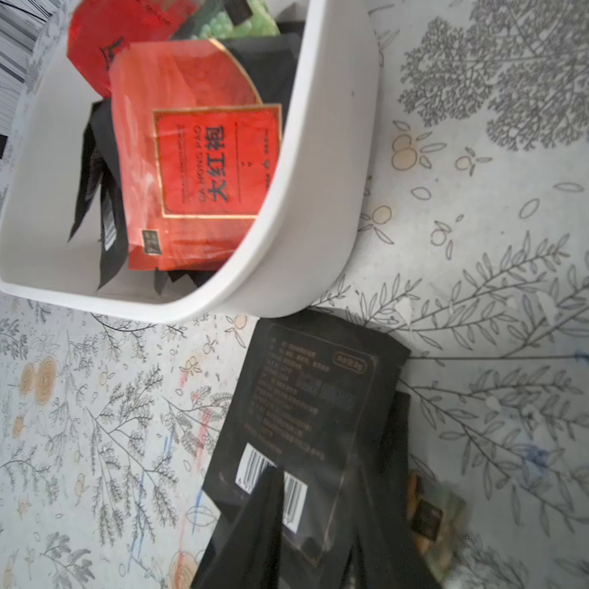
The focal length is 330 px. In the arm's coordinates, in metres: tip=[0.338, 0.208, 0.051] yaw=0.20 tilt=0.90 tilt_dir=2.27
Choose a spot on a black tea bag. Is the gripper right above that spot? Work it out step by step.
Black tea bag: at (309, 398)
Spot straight below the gripper: (369, 464)
Offset right in the image ≈ -0.019 m
Offset up in the image ≈ 0.022 m
Image right, in the arm's axes = (cos(yaw), sin(yaw)) = (cos(0.20), sin(0.20)) = (0.980, 0.199)
Image up, in the arm's axes = (-sin(yaw), cos(yaw)) = (-0.199, 0.980)
Move = offset right · image right + offset up · image up = -0.019 · (0.980, 0.199) + 0.022 · (-0.199, 0.980) = (-0.023, 0.018) m
Goal = tip + move = (0.338, 0.208) + (-0.023, 0.018) = (0.315, 0.226) m
Length of the move = √((-0.023)² + 0.018²) = 0.029 m
Lined up (within 0.02 m)? 0.029 ≥ 0.02, so no
